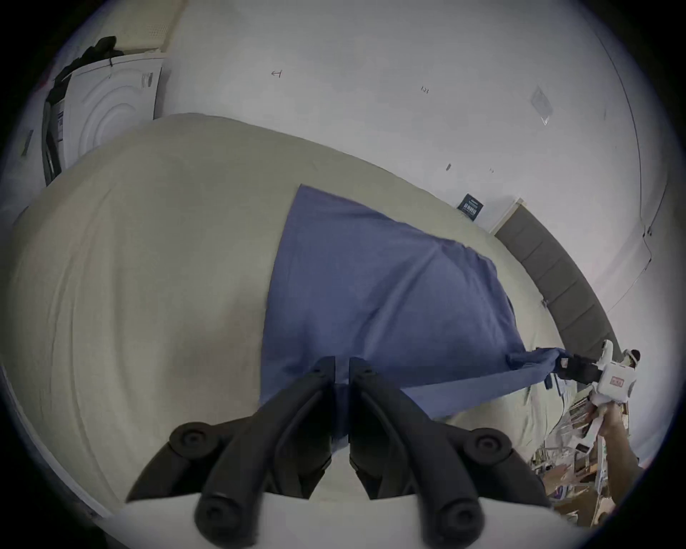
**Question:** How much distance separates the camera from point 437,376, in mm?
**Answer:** 224

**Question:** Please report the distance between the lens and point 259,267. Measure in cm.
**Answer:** 23.0

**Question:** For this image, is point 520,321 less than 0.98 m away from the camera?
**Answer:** Yes

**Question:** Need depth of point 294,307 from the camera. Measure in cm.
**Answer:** 21.7

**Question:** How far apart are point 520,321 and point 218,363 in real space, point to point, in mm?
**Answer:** 748

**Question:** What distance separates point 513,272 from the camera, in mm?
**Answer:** 729

